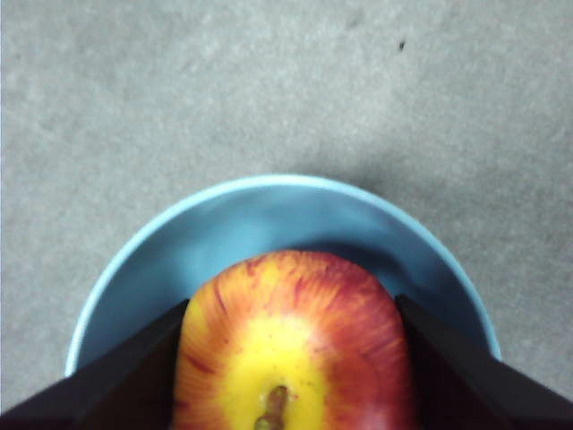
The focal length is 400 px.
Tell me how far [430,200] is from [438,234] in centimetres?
1.5

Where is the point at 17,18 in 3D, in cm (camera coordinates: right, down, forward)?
(-13.1, -9.3, 19.0)

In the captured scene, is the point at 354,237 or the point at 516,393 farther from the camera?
the point at 354,237

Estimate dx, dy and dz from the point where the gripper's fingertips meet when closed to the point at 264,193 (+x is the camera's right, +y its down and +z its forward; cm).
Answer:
(-1.0, -3.6, 0.2)

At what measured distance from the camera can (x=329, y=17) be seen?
0.187m

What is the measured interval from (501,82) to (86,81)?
0.187 meters

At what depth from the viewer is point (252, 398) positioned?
0.092 m

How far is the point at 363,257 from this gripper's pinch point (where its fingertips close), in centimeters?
3.5

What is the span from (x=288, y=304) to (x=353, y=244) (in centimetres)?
5.4

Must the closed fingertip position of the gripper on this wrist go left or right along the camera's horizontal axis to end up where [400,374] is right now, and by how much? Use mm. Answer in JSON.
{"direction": "right", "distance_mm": 23}

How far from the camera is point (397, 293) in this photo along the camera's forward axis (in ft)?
0.472

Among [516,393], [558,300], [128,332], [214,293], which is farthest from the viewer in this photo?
[558,300]

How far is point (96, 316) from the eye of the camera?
0.374 feet

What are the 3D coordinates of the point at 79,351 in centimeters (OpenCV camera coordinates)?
(-5.9, 3.8, 11.1)

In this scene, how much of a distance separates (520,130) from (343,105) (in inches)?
3.06

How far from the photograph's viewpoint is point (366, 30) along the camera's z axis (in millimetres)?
185

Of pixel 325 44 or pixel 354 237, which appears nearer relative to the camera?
pixel 354 237

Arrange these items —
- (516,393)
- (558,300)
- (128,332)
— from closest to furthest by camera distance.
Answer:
(516,393) → (128,332) → (558,300)

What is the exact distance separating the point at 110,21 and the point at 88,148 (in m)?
0.062

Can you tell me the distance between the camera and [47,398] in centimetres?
7.3

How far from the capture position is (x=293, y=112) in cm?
18.1

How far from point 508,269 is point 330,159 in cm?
8.7

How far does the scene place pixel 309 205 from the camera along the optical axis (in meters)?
0.131

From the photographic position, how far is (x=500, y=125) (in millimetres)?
178

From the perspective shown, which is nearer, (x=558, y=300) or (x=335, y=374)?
(x=335, y=374)

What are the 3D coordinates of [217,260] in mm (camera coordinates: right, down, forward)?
(-28, 17, 150)

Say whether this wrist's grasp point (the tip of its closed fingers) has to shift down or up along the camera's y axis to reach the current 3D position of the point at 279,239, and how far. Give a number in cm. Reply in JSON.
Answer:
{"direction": "up", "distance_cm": 2.0}
